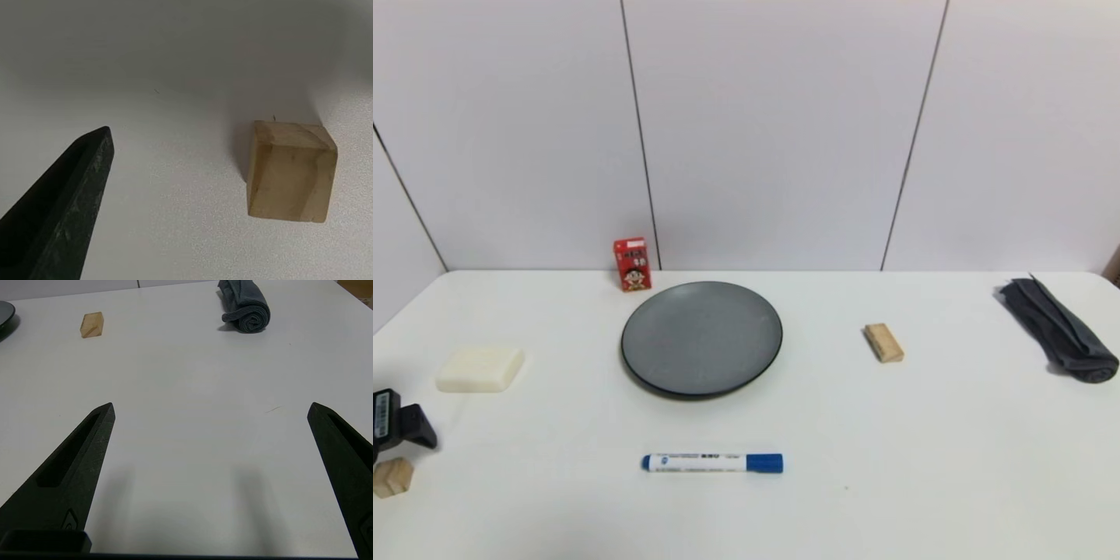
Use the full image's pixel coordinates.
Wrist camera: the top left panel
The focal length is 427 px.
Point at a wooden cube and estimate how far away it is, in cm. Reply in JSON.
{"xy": [291, 171], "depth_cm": 13.0}
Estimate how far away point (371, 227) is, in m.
0.16
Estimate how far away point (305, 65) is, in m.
0.14
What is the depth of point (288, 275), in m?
0.17
